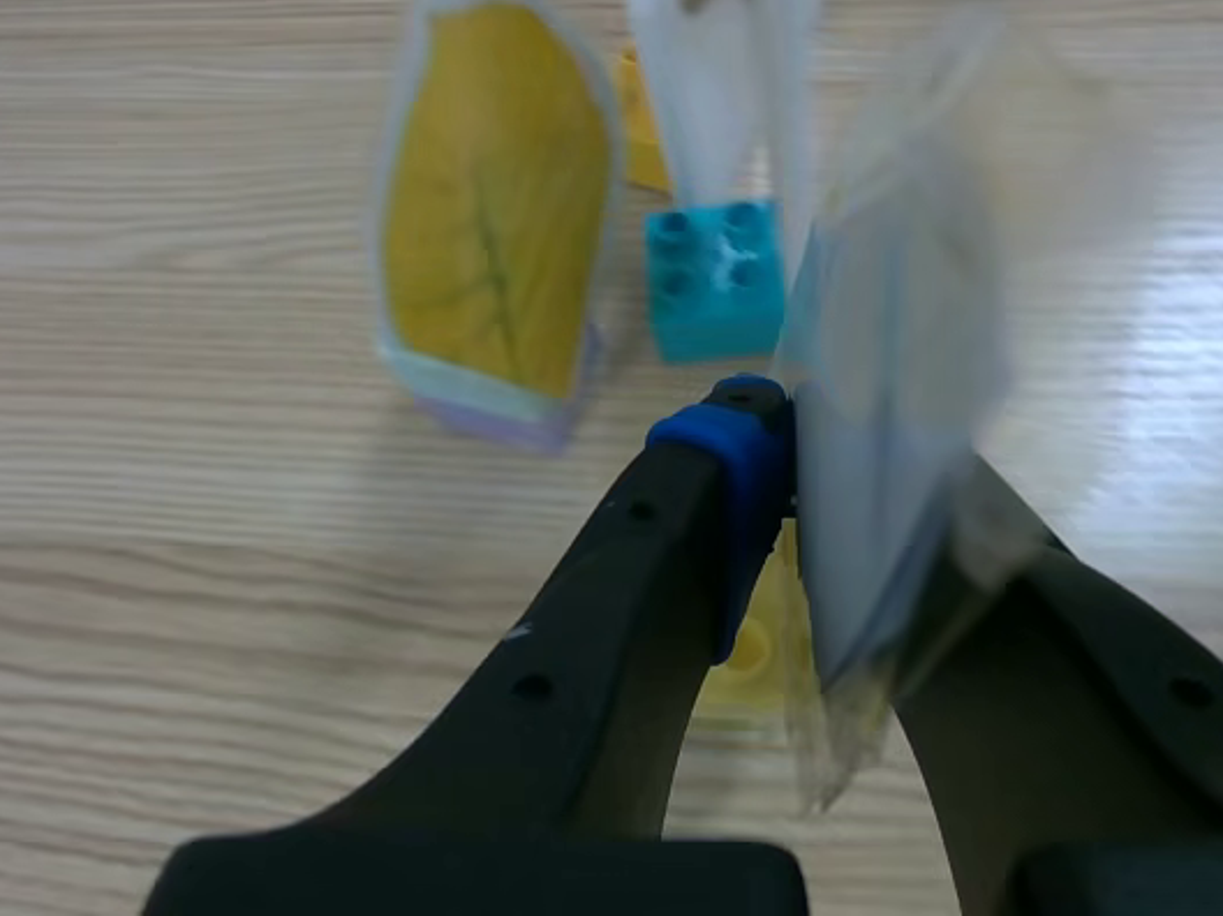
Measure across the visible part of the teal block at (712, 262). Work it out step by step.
True size ≈ 3.6 cm
Opposite edges: (707, 206), (721, 358)
Size in the image = √((721 - 707)² + (358 - 206)²) = 153 px
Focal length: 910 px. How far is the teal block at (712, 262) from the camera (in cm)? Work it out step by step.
Depth = focal length × true size / size in the image = 910 × 3.6 / 153 = 21.4 cm
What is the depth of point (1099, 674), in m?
0.073
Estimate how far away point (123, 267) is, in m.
0.256
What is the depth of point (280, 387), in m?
0.233
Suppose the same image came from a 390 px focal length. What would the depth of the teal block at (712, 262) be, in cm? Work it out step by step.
Depth = focal length × true size / size in the image = 390 × 3.6 / 153 = 9.2 cm
